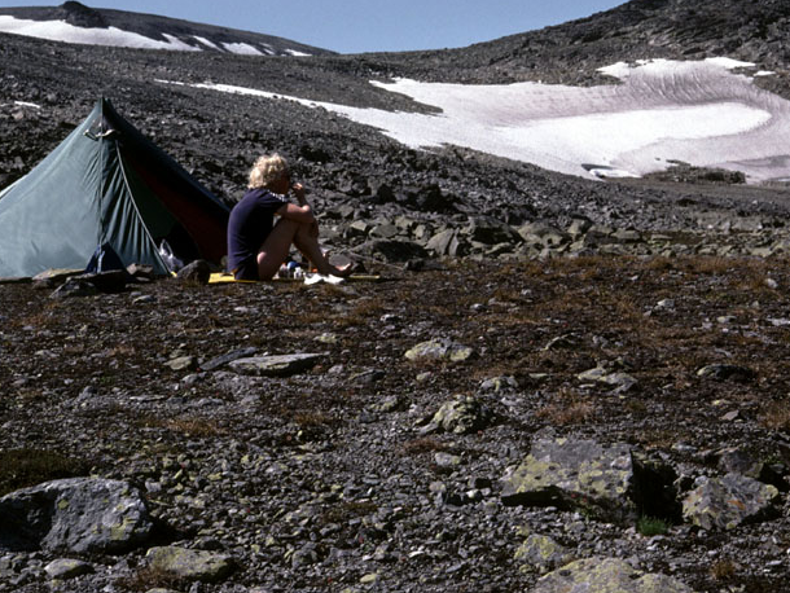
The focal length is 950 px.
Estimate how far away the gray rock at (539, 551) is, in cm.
515.2
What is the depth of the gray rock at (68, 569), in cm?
509.8
